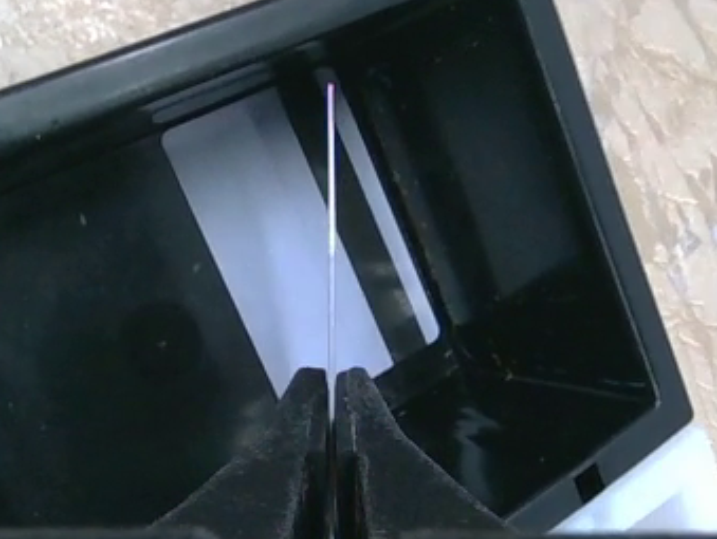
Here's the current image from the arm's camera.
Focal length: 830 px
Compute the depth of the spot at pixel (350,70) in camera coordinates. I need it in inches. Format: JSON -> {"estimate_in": 8.9}
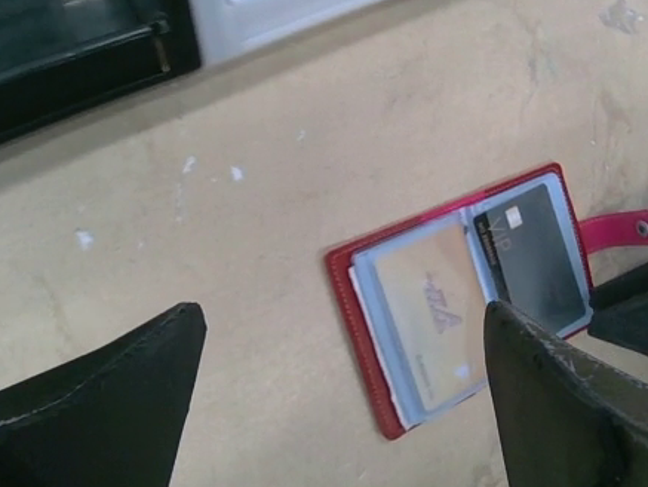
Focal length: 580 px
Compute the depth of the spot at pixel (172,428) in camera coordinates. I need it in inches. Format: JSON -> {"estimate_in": 5.0}
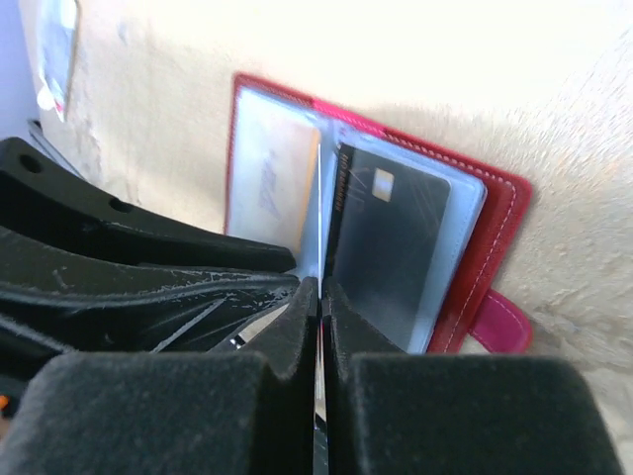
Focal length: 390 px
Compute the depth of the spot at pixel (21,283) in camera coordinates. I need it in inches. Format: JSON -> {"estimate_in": 4.3}
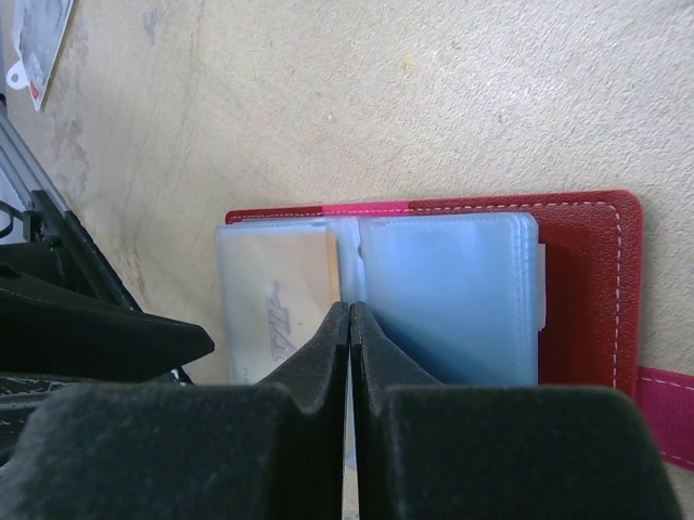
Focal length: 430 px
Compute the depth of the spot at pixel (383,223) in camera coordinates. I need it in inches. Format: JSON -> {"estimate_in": 5.0}
